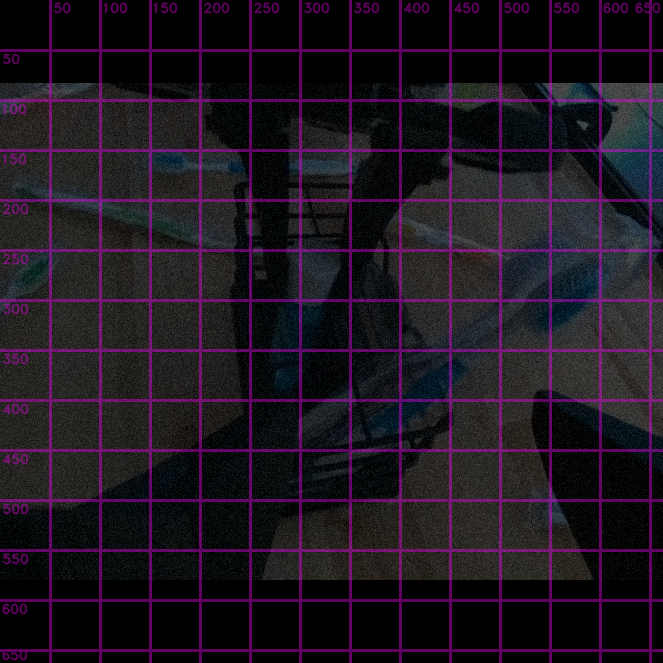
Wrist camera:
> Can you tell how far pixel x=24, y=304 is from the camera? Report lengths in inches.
About 11.5 inches from the camera.
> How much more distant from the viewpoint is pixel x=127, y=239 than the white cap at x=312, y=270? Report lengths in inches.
Pixel x=127, y=239 sits 5.9 inches further back.
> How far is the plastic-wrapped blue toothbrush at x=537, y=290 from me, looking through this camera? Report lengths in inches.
Roughly 5.6 inches from the viewpoint.
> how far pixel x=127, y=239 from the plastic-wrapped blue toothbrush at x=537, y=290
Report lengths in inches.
Estimated: 11.4 inches.
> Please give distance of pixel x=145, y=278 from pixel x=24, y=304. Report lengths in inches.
I'd say 2.7 inches.
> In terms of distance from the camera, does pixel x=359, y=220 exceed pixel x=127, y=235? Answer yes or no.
No.
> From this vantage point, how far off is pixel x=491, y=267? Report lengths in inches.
Looks like 15.2 inches.
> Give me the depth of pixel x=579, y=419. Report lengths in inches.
The depth is 3.2 inches.
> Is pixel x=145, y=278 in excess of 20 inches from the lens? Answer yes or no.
No.
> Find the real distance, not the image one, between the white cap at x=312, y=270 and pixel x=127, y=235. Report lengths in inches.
Looks like 8.2 inches.
